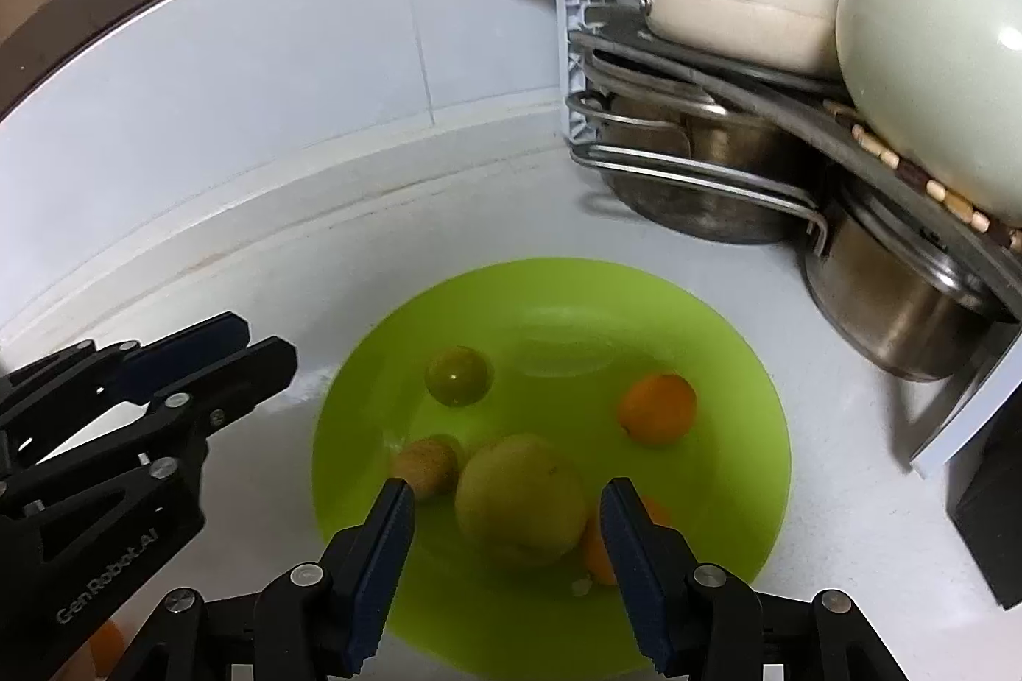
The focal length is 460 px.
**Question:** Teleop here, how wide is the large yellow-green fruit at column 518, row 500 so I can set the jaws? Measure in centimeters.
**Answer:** 4.9

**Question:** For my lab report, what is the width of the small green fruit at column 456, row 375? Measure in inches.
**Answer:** 1.2

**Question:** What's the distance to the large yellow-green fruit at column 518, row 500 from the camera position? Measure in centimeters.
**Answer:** 14.6

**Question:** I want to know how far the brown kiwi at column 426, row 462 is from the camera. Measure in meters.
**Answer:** 0.183

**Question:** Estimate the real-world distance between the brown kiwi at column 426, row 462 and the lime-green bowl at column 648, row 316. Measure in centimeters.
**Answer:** 14.2

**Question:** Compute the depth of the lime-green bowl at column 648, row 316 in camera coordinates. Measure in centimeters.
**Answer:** 24.2

